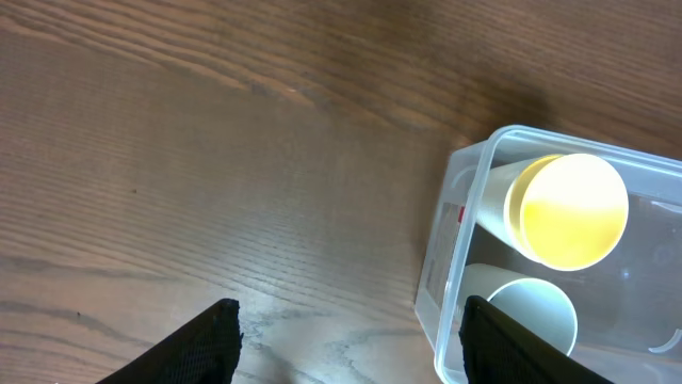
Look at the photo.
Q: Compared with the jaws, is the container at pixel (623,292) on the left or the right?
A: right
Q: What's the approach distance from the fingertips to the container? I need it in cm.
A: about 19.8 centimeters
